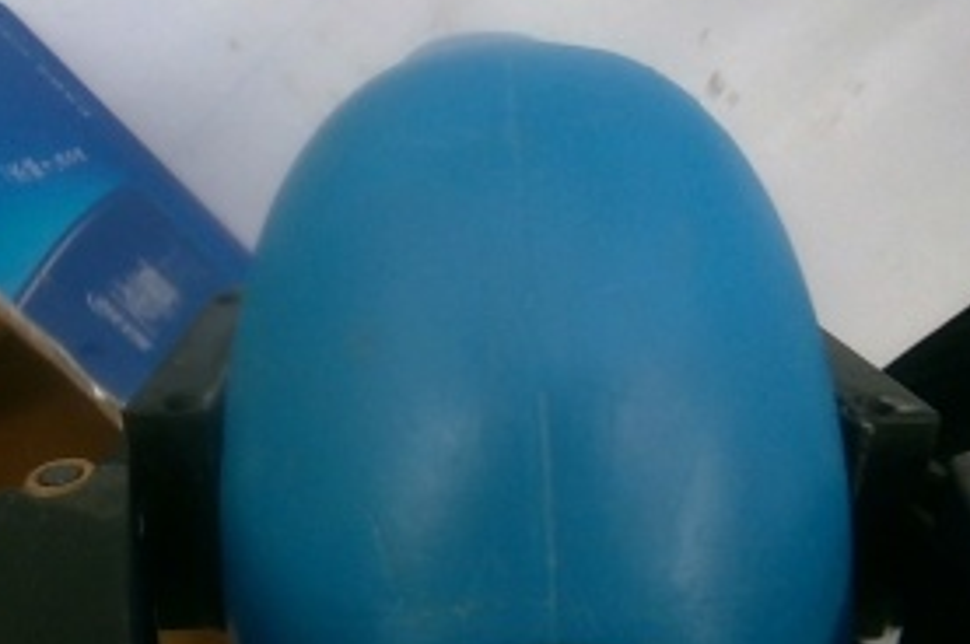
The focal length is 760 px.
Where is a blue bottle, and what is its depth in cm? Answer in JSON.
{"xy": [534, 467], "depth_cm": 6.4}
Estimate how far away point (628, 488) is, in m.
0.06
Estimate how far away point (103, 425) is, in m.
0.33
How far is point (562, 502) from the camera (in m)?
0.06
